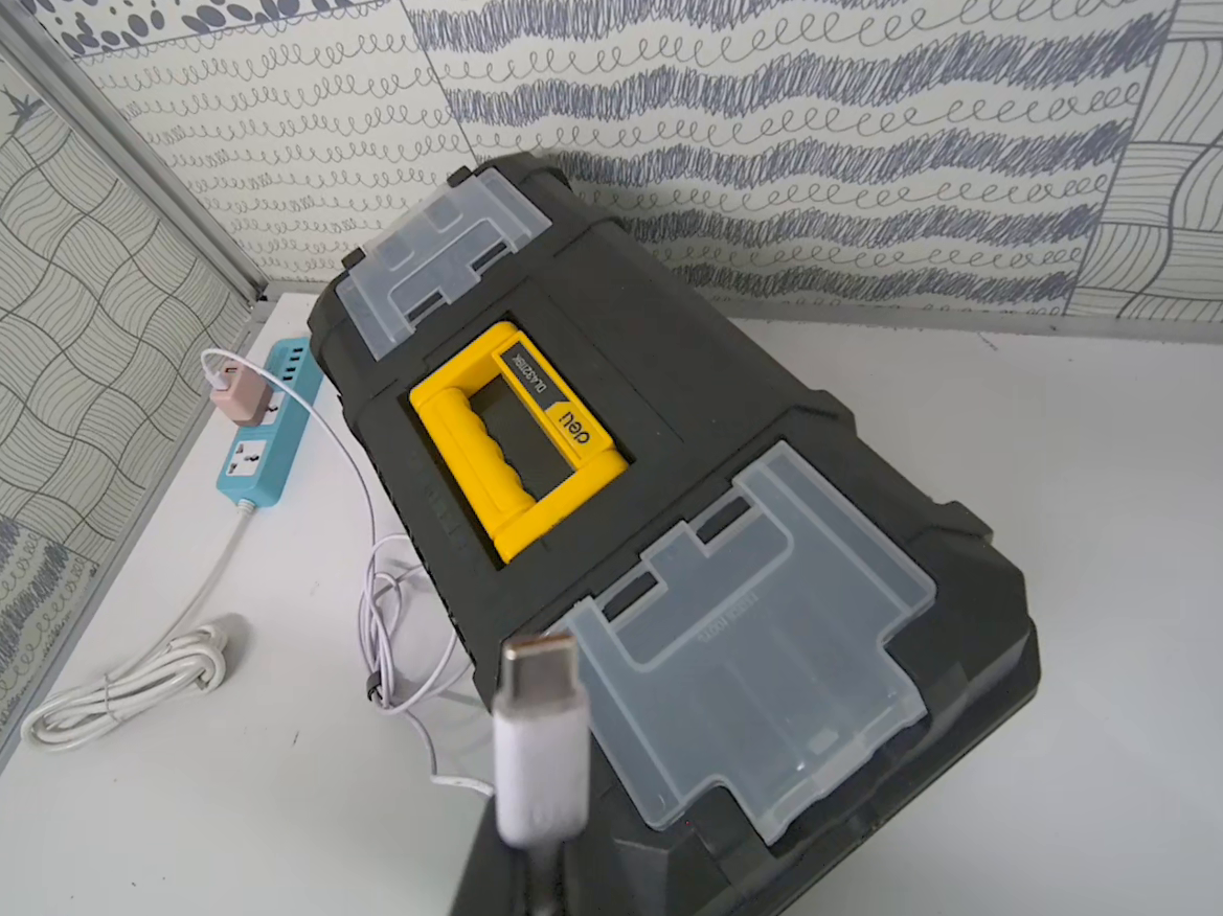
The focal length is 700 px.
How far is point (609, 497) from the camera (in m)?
0.313
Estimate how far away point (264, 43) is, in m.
0.543
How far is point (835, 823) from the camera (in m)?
0.267
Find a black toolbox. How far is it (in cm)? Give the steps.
Pixel: (624, 358)
Edge pixels: (416, 212), (883, 822)
Span in pixels = √((883 - 416)² + (822 - 212)²) = 768 px
Real span ≈ 39.3 cm
Distance = focal length · real span / span in pixels = 700 · 39.3 / 768 = 35.8 cm
